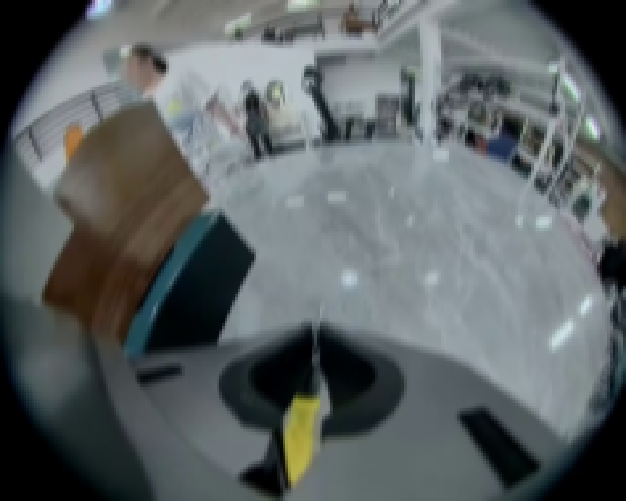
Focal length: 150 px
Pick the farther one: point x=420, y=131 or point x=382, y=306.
Point x=420, y=131.

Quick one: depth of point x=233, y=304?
13.6 cm.

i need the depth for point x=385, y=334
10.2 cm.

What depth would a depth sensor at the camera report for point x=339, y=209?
19.4 cm.

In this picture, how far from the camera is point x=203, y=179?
28.0 cm.

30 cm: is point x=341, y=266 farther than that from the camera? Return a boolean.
False

